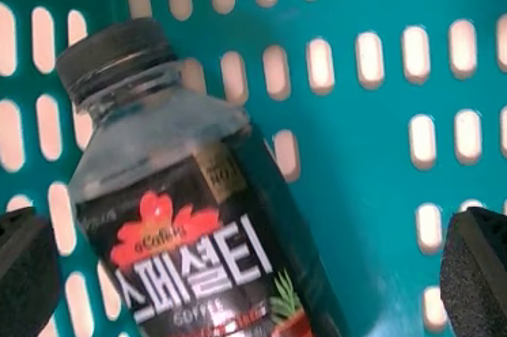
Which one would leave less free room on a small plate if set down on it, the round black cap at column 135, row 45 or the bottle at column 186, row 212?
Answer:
The bottle.
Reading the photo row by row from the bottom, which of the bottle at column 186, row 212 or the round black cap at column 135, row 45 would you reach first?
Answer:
The bottle.
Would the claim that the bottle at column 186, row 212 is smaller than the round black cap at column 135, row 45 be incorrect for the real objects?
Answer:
Yes.
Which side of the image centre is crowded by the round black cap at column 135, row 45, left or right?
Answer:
Left.
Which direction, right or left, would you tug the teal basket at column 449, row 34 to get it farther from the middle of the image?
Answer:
Right.
